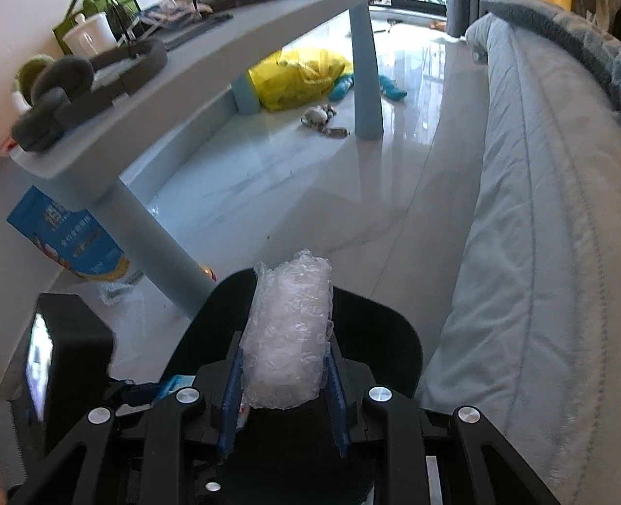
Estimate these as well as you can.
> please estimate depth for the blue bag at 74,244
Looks like 506 mm.
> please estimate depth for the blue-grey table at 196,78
Looks like 245 mm.
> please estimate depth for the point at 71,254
Looks like 509 mm.
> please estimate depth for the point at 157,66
Looks like 236 mm.
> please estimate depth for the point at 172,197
Looks like 807 mm.
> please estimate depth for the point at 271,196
Looks like 746 mm.
